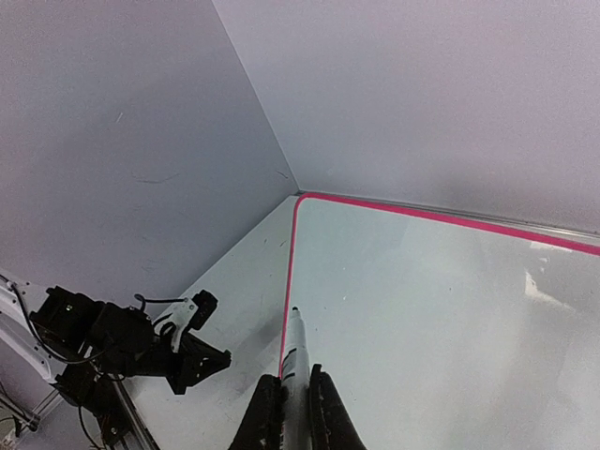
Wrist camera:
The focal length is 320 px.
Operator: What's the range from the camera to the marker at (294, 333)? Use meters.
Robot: 0.118 meters
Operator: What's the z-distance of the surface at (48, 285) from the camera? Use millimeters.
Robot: 589 millimeters
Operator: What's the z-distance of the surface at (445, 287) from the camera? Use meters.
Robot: 0.232 meters
